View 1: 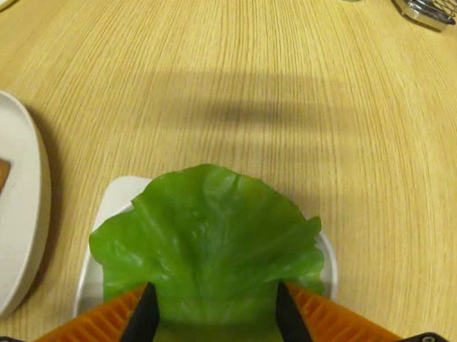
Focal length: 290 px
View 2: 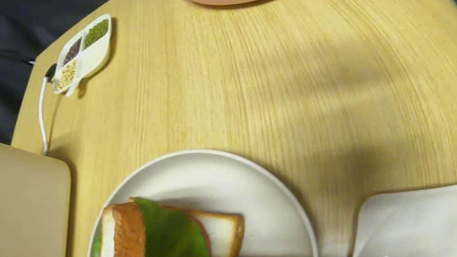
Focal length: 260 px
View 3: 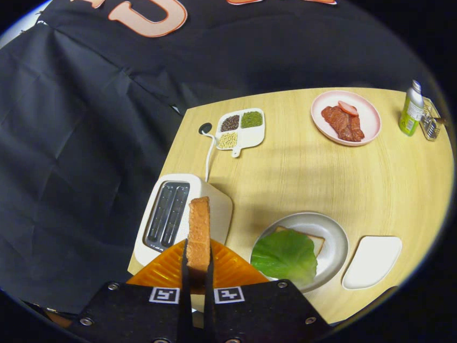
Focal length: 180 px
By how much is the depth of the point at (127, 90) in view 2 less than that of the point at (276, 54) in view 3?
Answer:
14.9 centimeters
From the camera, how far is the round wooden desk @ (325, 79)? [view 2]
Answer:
21.3 centimeters
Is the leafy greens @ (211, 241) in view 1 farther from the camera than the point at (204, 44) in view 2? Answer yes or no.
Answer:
no
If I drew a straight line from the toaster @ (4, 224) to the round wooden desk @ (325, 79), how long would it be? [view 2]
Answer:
33.9 centimeters
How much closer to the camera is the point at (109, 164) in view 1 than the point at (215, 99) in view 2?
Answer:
7.2 centimeters
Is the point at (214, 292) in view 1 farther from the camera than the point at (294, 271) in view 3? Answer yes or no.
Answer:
no
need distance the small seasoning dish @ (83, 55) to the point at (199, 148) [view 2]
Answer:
30.9 centimeters
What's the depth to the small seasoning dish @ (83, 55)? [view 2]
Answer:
38.9 centimeters
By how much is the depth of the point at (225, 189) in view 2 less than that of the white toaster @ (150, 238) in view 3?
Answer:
7.8 centimeters
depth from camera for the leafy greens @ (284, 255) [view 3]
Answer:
28.9 centimeters
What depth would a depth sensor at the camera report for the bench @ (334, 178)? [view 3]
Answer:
34.7 centimeters
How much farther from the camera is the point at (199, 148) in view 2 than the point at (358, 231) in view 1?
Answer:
7.0 centimeters
